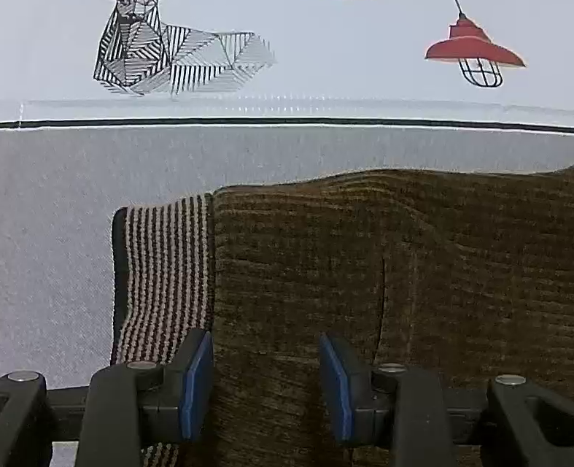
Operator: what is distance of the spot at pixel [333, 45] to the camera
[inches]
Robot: ~14.5 in
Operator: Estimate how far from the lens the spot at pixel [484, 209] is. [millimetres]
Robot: ~271 mm
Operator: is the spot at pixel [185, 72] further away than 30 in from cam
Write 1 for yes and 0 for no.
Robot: 0
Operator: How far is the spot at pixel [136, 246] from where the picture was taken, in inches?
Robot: ~8.9 in
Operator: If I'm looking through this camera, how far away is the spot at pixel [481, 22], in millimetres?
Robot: ~391 mm
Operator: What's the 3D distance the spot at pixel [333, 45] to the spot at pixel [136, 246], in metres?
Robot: ~0.221 m
